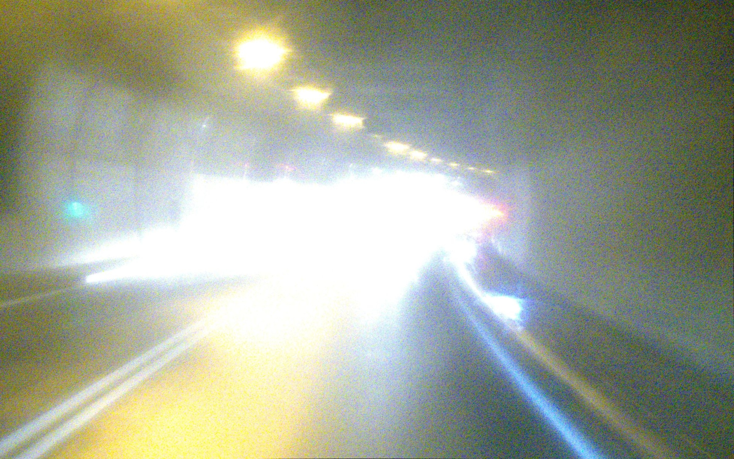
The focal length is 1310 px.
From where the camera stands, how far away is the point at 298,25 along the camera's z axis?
25533 millimetres

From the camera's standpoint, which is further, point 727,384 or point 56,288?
point 56,288

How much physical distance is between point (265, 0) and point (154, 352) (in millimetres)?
10307

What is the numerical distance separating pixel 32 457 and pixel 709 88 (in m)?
6.96

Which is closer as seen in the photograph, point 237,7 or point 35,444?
point 35,444

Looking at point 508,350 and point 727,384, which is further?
point 508,350

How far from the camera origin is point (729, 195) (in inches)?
449

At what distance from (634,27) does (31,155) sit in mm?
15259

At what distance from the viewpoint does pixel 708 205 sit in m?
12.1

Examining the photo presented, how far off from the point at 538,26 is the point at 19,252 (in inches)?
439

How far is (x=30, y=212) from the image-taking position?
26.5m

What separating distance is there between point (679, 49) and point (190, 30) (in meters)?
14.6

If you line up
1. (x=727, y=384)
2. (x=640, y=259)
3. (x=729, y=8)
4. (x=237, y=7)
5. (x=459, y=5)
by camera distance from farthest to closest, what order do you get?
(x=459, y=5)
(x=237, y=7)
(x=640, y=259)
(x=729, y=8)
(x=727, y=384)

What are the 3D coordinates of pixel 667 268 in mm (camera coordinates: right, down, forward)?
(3198, 455, 13846)

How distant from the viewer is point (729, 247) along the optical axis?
11287 mm

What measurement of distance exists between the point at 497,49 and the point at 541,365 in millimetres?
17508

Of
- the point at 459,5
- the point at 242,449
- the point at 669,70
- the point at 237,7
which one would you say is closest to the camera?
the point at 242,449

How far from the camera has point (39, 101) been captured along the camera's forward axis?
1050 inches

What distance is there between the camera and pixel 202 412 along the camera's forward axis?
9.40 meters

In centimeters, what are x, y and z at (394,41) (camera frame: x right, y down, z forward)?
(63, -386, 2779)

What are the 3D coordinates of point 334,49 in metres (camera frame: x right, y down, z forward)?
(-0.66, -3.85, 28.93)

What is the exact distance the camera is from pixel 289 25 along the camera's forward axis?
2559 cm

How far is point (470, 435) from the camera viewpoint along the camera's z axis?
28.8 ft
